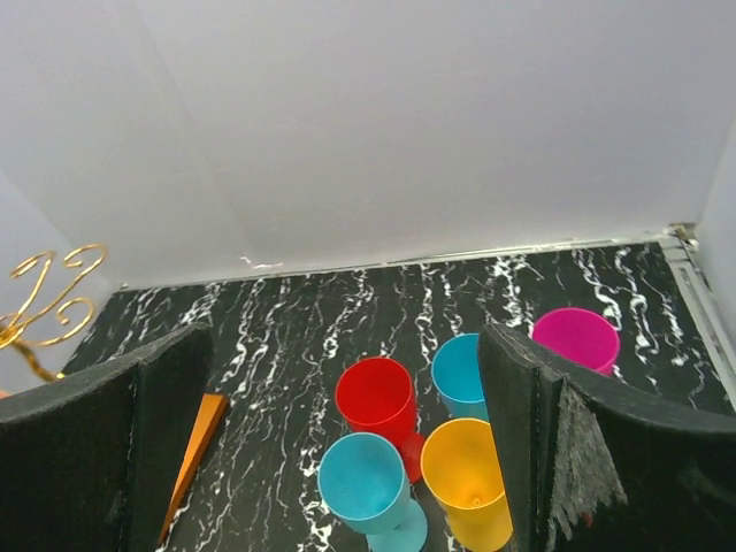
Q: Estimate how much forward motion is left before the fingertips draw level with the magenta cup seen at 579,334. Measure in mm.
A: 174
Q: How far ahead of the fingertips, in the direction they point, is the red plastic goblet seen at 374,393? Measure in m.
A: 0.154
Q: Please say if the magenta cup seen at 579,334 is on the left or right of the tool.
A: right
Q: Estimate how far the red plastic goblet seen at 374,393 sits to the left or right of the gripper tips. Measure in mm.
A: 17 to the right
